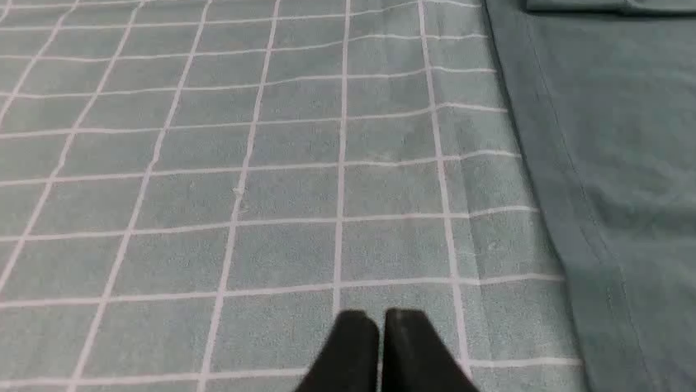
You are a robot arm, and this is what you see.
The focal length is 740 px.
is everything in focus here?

no, the gripper tips are blurry

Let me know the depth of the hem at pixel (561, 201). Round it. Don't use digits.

thirty-four centimetres

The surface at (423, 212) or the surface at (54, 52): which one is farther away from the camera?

the surface at (54, 52)

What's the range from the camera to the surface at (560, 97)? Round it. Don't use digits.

forty centimetres

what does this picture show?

a muted green fabric with a pale grid pattern sits beside a plain darker green fabric, with the dark tips of a gripper at the bottom edge.

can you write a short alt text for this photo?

close view of grid-patterned cloth next to a plain dark strip of fabric.

